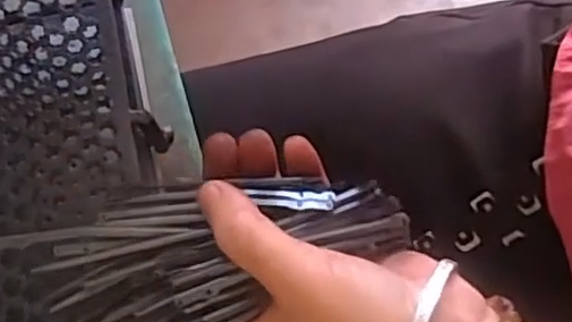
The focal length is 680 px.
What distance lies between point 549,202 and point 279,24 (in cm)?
72.1

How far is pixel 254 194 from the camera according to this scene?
0.286 m

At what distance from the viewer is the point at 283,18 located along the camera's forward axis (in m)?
1.062

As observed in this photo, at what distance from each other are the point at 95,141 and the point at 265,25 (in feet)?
2.591

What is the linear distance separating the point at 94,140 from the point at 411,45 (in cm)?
24.3

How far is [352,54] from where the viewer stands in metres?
0.467

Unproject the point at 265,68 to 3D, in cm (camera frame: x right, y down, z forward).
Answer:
(-1.5, -6.5, 47.4)

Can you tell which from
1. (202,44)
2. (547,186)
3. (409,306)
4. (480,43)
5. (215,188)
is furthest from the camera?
(202,44)

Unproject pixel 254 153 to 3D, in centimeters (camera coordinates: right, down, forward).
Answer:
(-1.4, -0.3, 28.9)

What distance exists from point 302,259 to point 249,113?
0.220 meters

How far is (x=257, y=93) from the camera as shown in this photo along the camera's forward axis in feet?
1.522

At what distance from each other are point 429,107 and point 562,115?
83mm

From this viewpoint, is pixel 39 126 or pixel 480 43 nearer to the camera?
pixel 39 126

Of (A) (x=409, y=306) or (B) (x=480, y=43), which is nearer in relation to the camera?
(A) (x=409, y=306)

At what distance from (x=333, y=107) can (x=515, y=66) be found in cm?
11.3

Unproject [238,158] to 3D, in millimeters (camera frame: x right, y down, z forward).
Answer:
(-21, -1, 289)

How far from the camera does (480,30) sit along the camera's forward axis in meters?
0.448

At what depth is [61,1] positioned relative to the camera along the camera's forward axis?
30.7cm

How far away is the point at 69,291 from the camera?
28.0 cm

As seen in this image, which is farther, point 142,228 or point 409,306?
point 142,228

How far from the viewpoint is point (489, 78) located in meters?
0.437

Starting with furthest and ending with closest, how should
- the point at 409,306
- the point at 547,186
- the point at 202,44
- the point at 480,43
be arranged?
the point at 202,44, the point at 480,43, the point at 547,186, the point at 409,306

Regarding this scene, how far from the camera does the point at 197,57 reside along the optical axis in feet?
3.311
